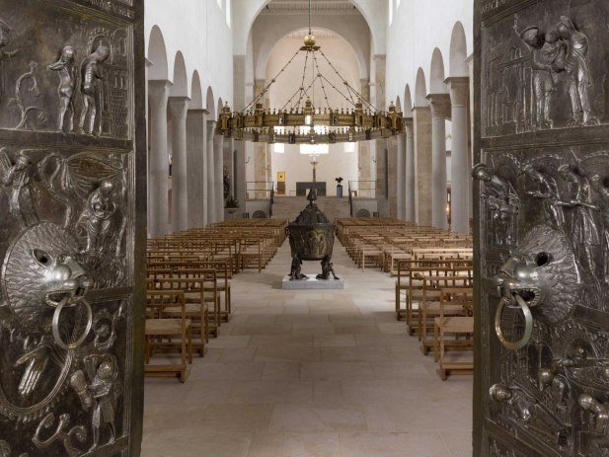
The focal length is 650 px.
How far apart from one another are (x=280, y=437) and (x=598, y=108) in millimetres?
3255

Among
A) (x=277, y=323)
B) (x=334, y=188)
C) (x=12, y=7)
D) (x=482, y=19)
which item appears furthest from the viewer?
(x=334, y=188)

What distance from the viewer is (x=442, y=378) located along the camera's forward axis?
20.2 feet

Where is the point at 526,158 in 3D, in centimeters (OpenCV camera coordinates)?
(97, -31, 285)

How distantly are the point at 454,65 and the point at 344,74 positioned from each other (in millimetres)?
26917

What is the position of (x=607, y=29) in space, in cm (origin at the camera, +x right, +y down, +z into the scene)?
(110, -72, 236)

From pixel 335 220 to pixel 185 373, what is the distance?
1041 inches

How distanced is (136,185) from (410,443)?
108 inches

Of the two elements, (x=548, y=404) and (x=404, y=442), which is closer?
(x=548, y=404)

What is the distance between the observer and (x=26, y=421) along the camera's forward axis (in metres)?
2.64

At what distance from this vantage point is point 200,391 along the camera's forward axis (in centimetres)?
580

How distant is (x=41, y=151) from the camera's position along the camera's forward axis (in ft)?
8.74

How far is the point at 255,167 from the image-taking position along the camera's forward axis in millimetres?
40261

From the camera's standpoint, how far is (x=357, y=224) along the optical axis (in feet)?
79.0

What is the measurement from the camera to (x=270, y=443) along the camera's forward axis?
457 cm

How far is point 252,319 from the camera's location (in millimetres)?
9175

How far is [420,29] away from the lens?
23.6m

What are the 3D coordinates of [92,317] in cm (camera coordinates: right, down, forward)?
(-92, 38, 277)

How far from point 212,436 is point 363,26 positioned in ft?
118

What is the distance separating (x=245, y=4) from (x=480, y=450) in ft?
105

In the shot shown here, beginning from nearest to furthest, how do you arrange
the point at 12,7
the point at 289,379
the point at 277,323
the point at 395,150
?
the point at 12,7
the point at 289,379
the point at 277,323
the point at 395,150

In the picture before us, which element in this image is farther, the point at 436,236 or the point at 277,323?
the point at 436,236
